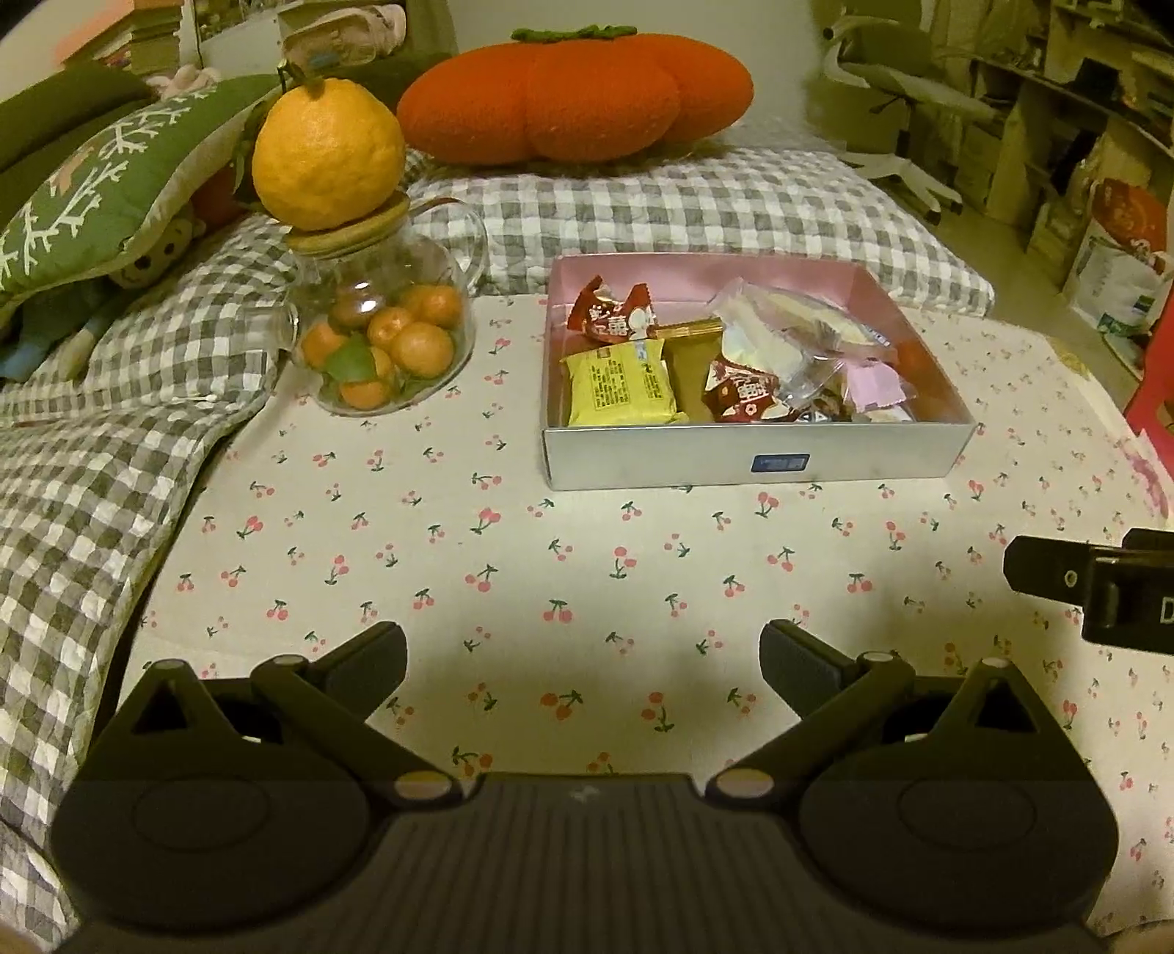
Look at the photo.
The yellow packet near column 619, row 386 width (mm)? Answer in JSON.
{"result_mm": 53}
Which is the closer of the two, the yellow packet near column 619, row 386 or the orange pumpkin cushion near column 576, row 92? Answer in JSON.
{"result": "yellow packet"}
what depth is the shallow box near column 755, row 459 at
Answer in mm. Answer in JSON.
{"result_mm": 275}
